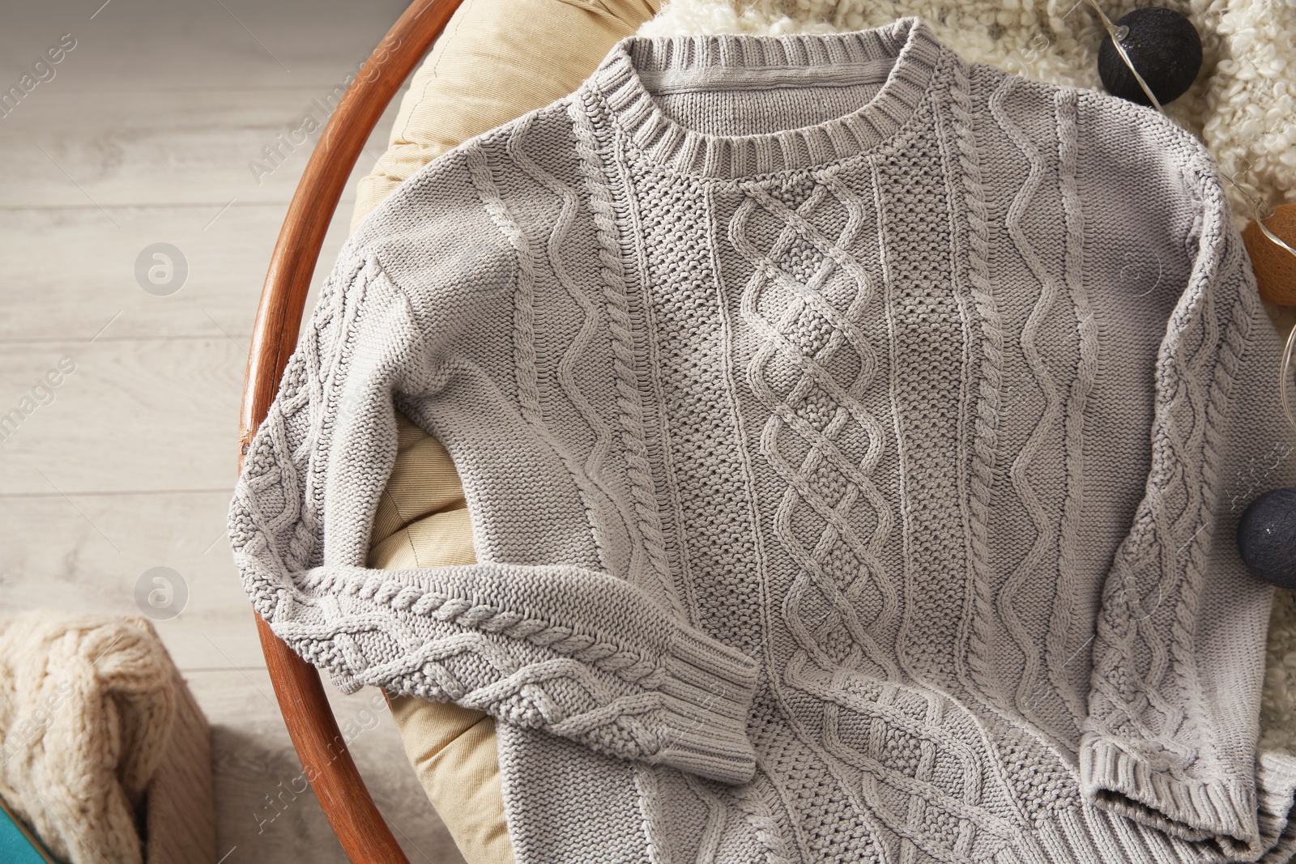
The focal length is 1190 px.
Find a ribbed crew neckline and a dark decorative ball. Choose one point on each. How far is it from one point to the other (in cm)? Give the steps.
Ribbed crew neckline: at (784, 62), depth ≈ 66.7 cm
Dark decorative ball: at (1153, 56), depth ≈ 71.7 cm
Offset across the image ≈ 22.8 cm
Depth offset = 71.7 - 66.7 = 5.0 cm
Distance = √(offset across the image² + depth offset²) = √(22.8² + 5.0²) = 23.3 cm
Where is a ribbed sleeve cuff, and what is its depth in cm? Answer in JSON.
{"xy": [1166, 794], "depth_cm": 59.8}
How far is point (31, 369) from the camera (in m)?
0.982
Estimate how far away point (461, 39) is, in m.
0.734
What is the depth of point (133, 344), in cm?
98.3
